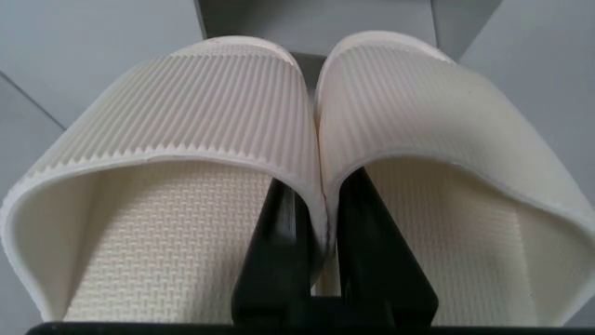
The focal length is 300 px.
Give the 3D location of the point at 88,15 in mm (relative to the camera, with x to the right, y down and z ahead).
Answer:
(-198, -145, 289)

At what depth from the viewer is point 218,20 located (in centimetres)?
41.6

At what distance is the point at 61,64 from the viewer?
35.1 cm

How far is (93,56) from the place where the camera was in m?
0.335

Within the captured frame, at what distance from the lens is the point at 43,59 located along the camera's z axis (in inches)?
13.60

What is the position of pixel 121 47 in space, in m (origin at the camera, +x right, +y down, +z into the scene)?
(-0.184, -0.126, 0.320)

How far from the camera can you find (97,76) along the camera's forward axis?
1.190ft

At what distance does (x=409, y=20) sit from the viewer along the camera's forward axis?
41.9cm

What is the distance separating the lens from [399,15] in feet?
1.388

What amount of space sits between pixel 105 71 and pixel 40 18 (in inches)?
2.82

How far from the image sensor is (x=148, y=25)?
0.292 meters

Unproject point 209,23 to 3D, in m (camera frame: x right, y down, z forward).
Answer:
(-0.117, -0.196, 0.415)

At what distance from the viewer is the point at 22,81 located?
383 mm
